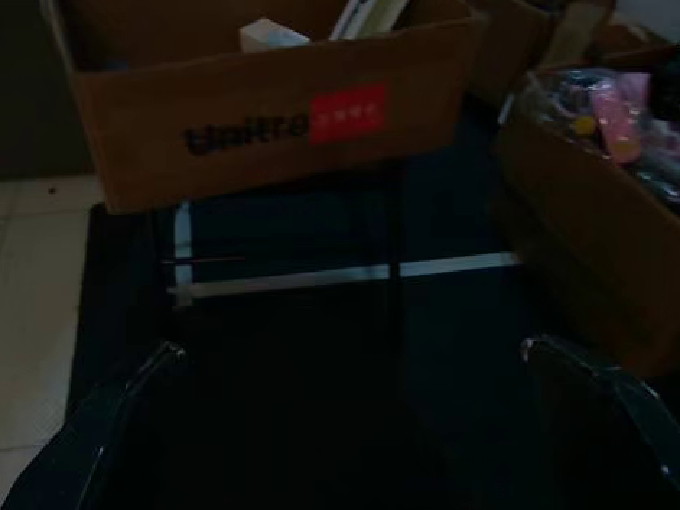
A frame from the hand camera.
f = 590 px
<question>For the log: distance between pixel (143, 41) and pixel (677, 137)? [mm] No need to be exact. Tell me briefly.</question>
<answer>Roughly 809 mm.</answer>
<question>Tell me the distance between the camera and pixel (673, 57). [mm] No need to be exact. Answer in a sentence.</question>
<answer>I'd say 1107 mm.</answer>
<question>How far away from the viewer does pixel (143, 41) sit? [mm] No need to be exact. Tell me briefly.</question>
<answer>About 821 mm.</answer>
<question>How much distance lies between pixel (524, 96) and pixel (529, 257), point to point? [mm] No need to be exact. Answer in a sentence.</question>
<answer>The distance is about 327 mm.</answer>
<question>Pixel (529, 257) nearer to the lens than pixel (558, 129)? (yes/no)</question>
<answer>no</answer>
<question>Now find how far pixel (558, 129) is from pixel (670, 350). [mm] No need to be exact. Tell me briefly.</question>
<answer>Close to 382 mm.</answer>
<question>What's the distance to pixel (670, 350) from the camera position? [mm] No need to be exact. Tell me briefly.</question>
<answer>908 mm.</answer>
